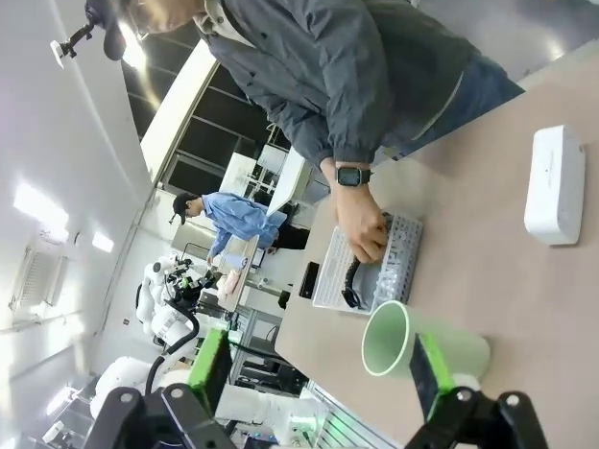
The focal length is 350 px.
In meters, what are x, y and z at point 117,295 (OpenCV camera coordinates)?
(-2.356, 0.902, 4.061)

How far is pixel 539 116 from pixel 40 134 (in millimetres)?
2454

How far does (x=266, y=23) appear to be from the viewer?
615 mm

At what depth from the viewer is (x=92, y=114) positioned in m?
2.339

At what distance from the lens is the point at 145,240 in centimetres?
429.0

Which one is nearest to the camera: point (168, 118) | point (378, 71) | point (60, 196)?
point (378, 71)

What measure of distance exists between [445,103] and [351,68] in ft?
0.894

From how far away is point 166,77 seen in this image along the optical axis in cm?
438.4

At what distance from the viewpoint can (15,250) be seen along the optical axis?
182.4 centimetres

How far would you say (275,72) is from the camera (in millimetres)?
731

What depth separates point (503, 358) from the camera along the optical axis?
0.383 meters

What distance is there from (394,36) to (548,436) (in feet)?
2.270

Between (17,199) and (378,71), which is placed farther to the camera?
(17,199)

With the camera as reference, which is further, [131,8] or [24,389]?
[24,389]

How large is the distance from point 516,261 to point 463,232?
6.00 inches

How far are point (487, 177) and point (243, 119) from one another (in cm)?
466.9

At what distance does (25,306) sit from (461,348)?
289.7 centimetres

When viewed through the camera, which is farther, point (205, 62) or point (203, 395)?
point (205, 62)

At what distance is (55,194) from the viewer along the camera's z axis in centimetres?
219.0

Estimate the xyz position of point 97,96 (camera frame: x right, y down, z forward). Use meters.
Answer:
(-1.574, -1.018, 2.305)

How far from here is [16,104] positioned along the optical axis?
1403 mm

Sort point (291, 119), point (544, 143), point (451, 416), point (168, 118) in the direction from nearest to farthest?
point (451, 416)
point (544, 143)
point (291, 119)
point (168, 118)

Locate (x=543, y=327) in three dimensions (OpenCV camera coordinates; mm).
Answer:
(292, 120, 334)
